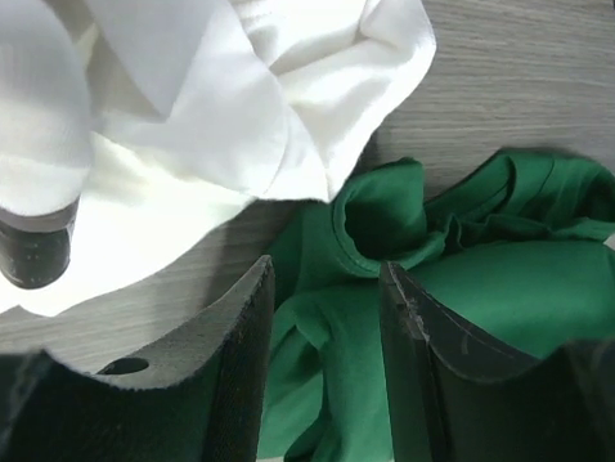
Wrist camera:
**how far sideways is the green cloth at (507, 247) from the tool tip
Report lengths in cm.**
9.0 centimetres to the right.

**The green cloth: how far in front of the fingers, along the direction the hand points, in cm?**
6.7 centimetres.

